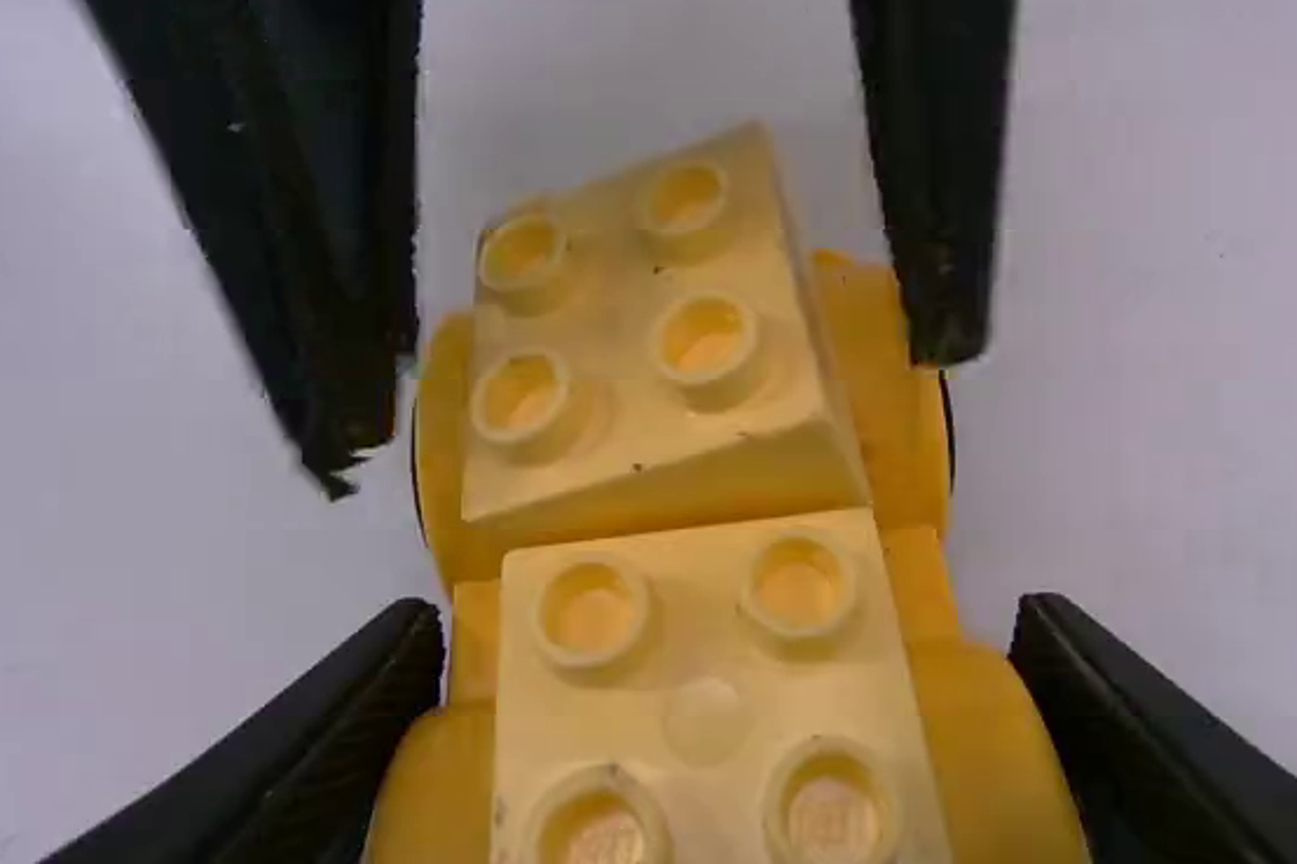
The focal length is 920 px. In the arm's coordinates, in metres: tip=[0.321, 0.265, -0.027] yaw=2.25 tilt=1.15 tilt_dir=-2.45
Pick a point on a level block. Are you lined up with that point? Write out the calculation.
Level block: at (712, 682)
Spot straight below the gripper: (742, 651)
Gap right in the image ≈ -0.002 m
Gap up in the image ≈ -0.010 m
Image right, in the arm's axes = (cos(yaw), sin(yaw)) = (cos(2.25), sin(2.25)) = (-0.628, 0.778)
Image up, in the arm's axes = (-sin(yaw), cos(yaw)) = (-0.778, -0.628)
Move = gap right × image right + gap up × image up = -0.002 × (-0.628, 0.778) + (-0.010) × (-0.778, -0.628) = (0.009, 0.005) m
New position = tip + move = (0.321, 0.265) + (0.009, 0.005) = (0.330, 0.270) m
Length of the move = √(0.009² + 0.005²) = 0.010 m
Lined up (within 0.02 m)? 0.010 < 0.02, so yes
